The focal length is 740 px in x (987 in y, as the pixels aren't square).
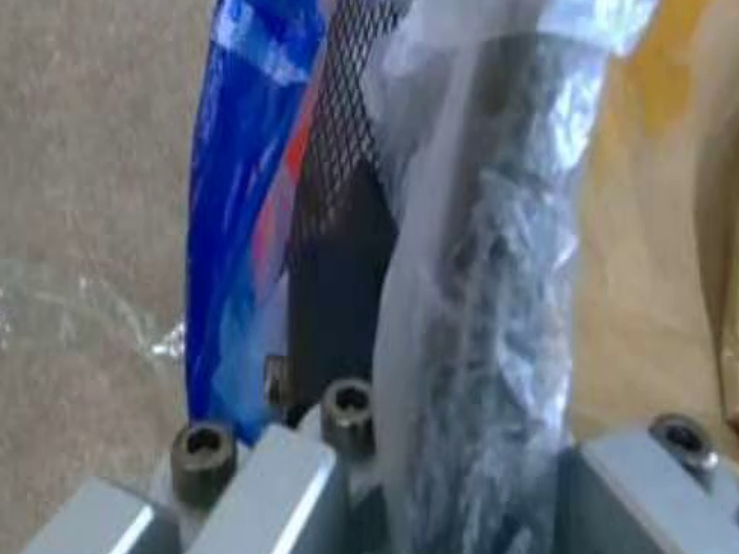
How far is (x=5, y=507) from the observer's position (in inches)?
16.65

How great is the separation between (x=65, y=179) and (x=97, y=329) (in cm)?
7.4

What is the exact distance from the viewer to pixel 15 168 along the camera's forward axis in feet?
1.43

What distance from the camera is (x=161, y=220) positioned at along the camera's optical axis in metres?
0.48

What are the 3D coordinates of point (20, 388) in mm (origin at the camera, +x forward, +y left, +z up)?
(431, 210, -50)

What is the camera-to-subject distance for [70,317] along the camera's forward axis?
447 mm

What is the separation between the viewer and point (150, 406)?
1.534ft

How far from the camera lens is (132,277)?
0.47 meters

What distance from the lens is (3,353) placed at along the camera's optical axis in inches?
16.83

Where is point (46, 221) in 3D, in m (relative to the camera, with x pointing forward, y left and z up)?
(0.443, 0.201, 0.026)

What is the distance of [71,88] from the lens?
455 mm

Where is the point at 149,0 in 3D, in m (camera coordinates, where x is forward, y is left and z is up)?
(0.483, 0.149, 0.140)

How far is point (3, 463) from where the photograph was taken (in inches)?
16.68
